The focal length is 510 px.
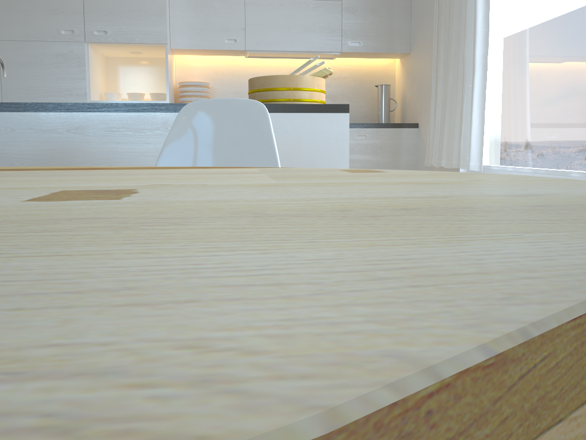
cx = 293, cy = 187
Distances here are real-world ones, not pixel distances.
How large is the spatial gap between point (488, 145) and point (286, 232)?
10.8 ft

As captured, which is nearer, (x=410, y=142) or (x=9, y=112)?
(x=9, y=112)

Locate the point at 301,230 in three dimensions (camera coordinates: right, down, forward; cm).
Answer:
(0, 2, 22)

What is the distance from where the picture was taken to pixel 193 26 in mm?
4060

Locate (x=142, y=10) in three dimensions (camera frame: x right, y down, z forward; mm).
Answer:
(-1134, -1332, 3808)

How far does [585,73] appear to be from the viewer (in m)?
2.36

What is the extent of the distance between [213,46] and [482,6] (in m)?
2.07

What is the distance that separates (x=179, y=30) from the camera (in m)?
4.05

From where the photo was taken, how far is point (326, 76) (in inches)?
96.0

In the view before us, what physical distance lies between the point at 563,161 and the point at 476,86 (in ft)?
2.46

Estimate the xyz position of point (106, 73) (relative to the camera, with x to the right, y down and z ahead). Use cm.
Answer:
(-161, -99, 436)

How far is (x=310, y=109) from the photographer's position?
2228mm

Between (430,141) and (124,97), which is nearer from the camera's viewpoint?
(430,141)

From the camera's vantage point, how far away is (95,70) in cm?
398

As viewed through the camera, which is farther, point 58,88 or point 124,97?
point 124,97

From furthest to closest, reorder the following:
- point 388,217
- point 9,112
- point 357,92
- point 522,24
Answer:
point 357,92, point 522,24, point 9,112, point 388,217

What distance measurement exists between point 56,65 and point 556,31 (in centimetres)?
331

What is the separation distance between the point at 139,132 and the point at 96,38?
2.03m

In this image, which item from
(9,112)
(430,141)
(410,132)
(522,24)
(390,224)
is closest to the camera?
(390,224)

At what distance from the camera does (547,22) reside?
2632mm

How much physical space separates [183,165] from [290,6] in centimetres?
309

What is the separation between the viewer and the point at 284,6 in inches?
163

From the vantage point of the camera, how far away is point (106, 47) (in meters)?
3.93
